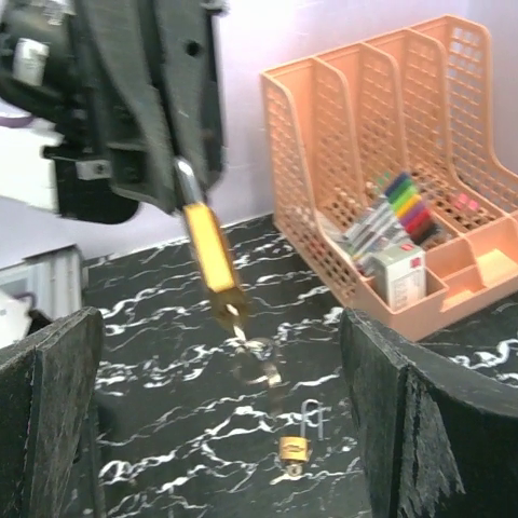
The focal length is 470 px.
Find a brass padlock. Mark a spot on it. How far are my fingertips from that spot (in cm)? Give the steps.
Where the fingertips would meet: at (217, 319), depth ≈ 14.9 cm
Brass padlock: at (294, 445), depth ≈ 53.6 cm
Forward = object depth - fingertip depth = 53.6 - 14.9 = 38.7 cm
Right of the fingertips ≈ 6.7 cm
Down from the fingertips ≈ 19.1 cm
Distance = √(forward² + right² + down²) = √(38.7² + 6.7² + 19.1²) = 43.7 cm
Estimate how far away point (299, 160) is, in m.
0.637
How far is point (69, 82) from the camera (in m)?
0.287
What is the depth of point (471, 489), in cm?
6.6
